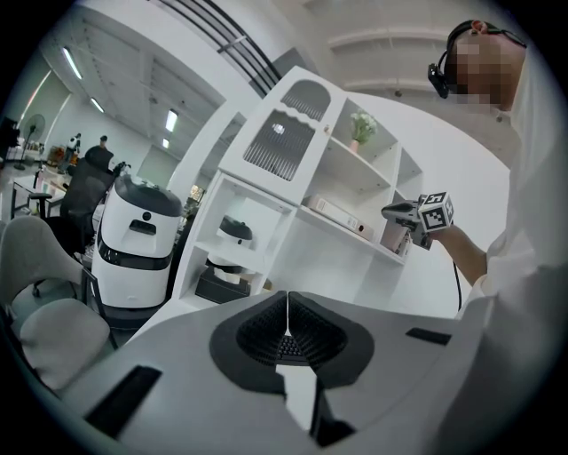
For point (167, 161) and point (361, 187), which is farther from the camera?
The farther one is point (167, 161).
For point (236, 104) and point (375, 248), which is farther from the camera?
The farther one is point (236, 104).
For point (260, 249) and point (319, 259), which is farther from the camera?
The farther one is point (260, 249).
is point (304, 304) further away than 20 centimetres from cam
Nope.
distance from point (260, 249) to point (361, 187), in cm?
approx 117.8 centimetres
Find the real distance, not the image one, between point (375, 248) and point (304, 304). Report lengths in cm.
Estimated: 60.2 centimetres.
